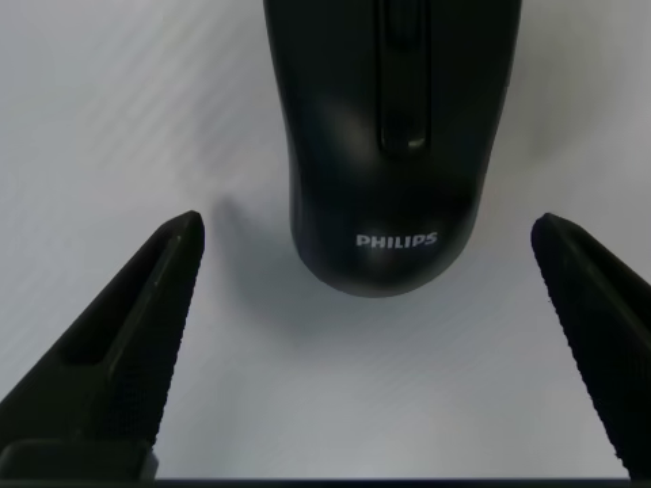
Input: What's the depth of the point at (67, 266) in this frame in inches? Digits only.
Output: 5.9
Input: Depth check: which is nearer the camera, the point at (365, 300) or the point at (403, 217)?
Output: point at (403, 217)
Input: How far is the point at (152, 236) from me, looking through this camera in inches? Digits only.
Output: 4.2
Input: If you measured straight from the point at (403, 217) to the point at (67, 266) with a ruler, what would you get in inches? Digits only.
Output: 4.7
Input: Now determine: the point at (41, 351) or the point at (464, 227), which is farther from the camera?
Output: point at (41, 351)
